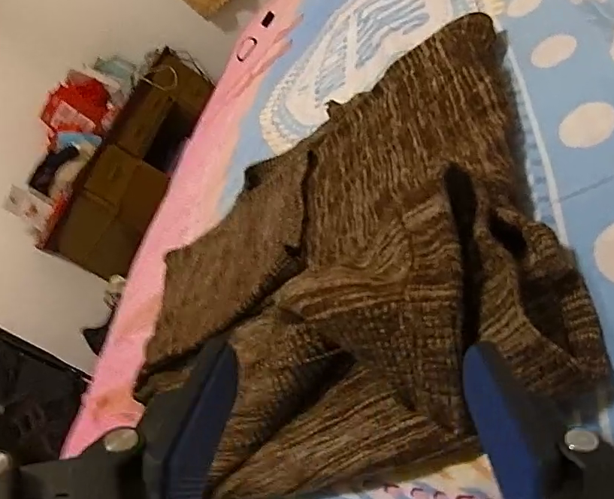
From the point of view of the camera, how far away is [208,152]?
715 mm

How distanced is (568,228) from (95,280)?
2259 mm

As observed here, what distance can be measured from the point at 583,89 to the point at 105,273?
2.244 meters

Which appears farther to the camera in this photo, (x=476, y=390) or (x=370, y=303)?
(x=370, y=303)

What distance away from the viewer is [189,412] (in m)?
0.086

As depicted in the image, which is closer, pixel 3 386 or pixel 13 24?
pixel 3 386

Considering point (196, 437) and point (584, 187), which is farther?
point (584, 187)

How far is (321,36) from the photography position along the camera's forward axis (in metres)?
0.589

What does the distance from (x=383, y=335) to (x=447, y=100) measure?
0.147 m

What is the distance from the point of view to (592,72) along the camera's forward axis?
7.23 inches

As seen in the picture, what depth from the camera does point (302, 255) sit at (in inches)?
12.14

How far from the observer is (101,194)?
172.7 cm

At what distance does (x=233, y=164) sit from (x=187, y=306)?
0.223 metres

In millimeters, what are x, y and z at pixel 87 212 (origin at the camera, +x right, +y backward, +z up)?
(-921, -1772, 148)

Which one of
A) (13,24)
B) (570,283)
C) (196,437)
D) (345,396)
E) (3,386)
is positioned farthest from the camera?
(13,24)

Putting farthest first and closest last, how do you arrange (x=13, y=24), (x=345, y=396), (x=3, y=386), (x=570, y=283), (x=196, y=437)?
1. (x=13, y=24)
2. (x=3, y=386)
3. (x=345, y=396)
4. (x=570, y=283)
5. (x=196, y=437)

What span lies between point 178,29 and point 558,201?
8.274 feet

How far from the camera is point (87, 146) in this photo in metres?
1.974

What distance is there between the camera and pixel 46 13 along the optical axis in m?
2.143

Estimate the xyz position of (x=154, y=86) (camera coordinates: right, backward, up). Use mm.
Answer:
(-782, -2138, 814)

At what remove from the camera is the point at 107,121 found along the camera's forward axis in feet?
6.446

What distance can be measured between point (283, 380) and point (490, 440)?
0.537ft

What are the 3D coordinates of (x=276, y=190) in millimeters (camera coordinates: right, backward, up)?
(-26, -395, 51)
